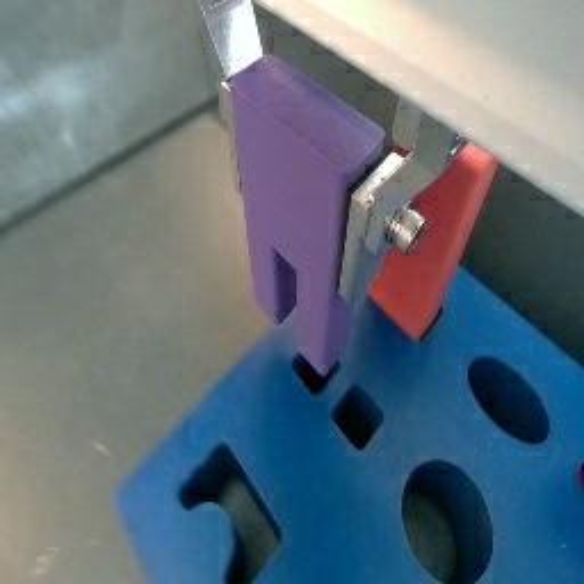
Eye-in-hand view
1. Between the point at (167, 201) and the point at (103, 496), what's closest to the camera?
the point at (103, 496)
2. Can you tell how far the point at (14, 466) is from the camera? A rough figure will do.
about 24 cm
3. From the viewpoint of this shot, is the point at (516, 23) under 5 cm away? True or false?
false
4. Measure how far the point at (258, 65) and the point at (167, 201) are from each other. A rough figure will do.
about 25 cm
